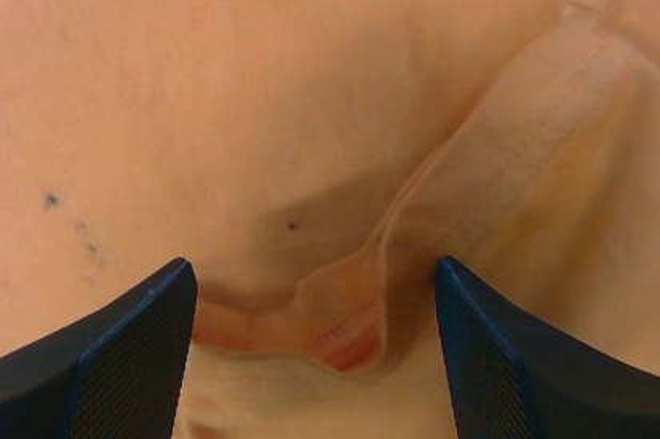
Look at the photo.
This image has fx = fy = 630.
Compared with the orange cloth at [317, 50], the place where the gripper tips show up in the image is lower.
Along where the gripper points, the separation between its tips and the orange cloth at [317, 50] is 4.8 centimeters.
